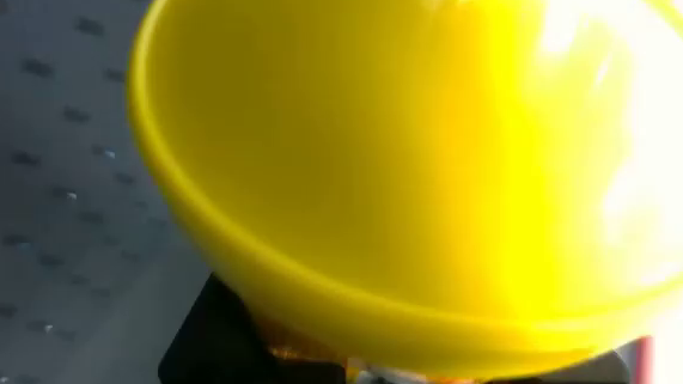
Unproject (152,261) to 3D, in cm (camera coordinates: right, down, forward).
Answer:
(-11.9, 4.4, 24.3)

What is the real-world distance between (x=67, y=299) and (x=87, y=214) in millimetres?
48

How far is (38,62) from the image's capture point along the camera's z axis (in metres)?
0.141

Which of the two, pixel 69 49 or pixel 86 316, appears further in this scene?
pixel 86 316

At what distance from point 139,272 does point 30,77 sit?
0.441ft

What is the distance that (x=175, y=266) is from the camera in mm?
241

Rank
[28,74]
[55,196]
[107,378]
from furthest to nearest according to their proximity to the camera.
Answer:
[107,378] > [55,196] > [28,74]

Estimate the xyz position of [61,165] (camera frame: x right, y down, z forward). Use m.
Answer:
(-0.120, -0.011, 0.166)

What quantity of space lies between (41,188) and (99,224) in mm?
41

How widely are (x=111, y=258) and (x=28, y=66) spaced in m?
0.114

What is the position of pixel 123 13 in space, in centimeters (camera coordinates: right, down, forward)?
(-9.3, -7.6, 16.6)

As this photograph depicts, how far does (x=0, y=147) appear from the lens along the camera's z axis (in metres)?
0.140

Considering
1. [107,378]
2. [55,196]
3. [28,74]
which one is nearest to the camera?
[28,74]

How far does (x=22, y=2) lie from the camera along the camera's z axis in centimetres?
12.9

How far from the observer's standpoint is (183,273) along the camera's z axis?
0.783 feet

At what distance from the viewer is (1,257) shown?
0.159 m

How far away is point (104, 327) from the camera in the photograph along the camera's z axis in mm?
224

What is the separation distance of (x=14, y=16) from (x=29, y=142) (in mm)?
46

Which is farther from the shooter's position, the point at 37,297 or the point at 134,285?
the point at 134,285

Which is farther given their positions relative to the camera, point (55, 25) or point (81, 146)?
point (81, 146)

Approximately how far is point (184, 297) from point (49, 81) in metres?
0.136

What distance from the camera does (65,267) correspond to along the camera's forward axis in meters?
0.190

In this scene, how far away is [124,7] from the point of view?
0.541ft
